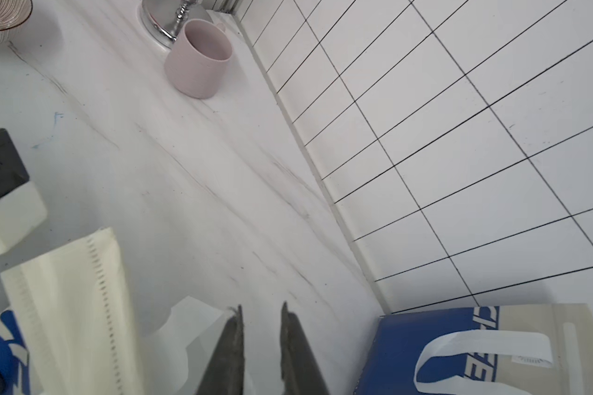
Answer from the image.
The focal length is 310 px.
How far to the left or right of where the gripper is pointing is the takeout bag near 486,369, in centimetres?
right 24.0
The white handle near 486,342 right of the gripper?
yep
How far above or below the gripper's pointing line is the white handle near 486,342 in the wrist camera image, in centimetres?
down 24.8
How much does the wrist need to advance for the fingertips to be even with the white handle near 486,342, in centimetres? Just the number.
16.8
